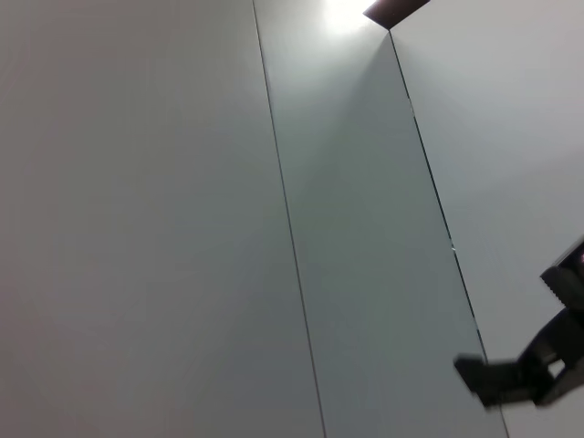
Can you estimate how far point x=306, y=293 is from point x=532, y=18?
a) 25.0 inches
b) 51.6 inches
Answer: a) 25.0 inches
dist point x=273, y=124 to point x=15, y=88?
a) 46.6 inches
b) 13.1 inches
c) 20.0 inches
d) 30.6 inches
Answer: b) 13.1 inches
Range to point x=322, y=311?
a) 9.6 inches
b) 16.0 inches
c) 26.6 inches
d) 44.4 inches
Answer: c) 26.6 inches
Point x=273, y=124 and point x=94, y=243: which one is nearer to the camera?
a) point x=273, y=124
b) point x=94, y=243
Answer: b) point x=94, y=243
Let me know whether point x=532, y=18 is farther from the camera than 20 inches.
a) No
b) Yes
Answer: b) Yes
